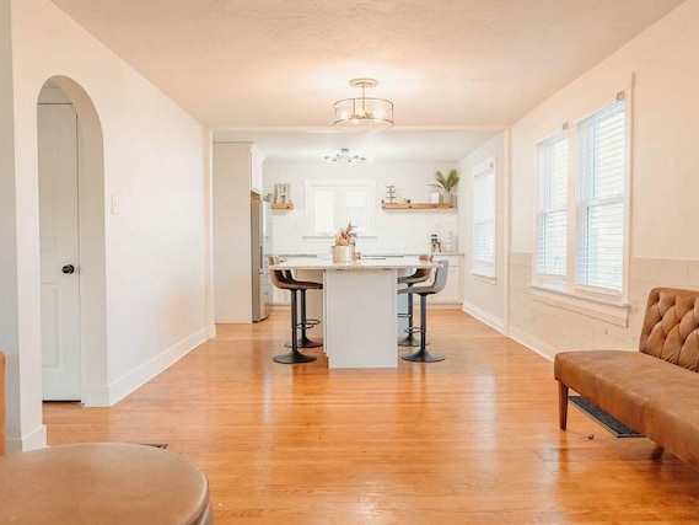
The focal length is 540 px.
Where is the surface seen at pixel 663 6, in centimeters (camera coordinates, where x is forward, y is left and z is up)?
(311, -179, 145)

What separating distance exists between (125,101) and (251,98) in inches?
49.8

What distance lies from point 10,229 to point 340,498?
6.62 ft

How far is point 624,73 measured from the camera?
12.3ft

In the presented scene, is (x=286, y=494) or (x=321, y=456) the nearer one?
(x=286, y=494)

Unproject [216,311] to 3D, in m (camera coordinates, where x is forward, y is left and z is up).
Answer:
(7.31, 1.78, -0.66)

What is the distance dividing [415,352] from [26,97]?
12.6 feet

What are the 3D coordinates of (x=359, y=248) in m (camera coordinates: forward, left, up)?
(9.17, -0.16, 0.23)

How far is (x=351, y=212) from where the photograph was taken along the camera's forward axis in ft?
30.1

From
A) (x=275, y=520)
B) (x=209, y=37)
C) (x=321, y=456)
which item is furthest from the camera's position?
(x=209, y=37)

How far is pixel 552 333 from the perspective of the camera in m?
4.98

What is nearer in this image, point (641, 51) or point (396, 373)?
point (641, 51)

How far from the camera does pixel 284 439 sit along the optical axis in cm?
298

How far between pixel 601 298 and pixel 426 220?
5.25 m

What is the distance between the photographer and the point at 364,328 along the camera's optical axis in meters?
4.78

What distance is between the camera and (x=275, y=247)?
9134 millimetres

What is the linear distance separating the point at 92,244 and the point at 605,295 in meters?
3.63

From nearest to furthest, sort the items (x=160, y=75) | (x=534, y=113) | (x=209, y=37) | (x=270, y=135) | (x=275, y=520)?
(x=275, y=520)
(x=209, y=37)
(x=160, y=75)
(x=534, y=113)
(x=270, y=135)

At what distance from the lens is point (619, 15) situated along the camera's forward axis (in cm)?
322

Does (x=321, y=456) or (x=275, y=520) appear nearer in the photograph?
(x=275, y=520)

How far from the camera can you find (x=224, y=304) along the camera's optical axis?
731 cm

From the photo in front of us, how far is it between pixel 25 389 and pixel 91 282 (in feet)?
3.36

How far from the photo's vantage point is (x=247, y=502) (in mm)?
2242
